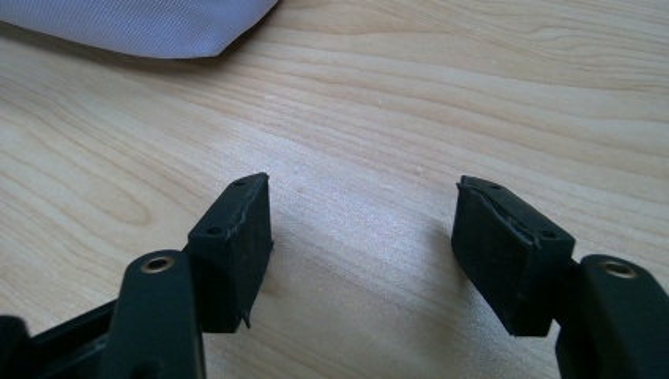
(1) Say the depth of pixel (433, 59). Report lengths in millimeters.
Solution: 150 millimeters.
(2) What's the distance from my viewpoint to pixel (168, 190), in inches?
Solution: 4.7 inches.
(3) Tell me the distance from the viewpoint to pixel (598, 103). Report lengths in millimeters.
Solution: 138 millimeters.
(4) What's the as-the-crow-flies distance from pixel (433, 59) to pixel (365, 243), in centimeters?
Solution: 9.1 centimeters.
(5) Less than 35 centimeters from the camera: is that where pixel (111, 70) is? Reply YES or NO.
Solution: YES.
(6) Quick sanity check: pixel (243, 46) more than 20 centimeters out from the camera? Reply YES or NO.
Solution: NO.
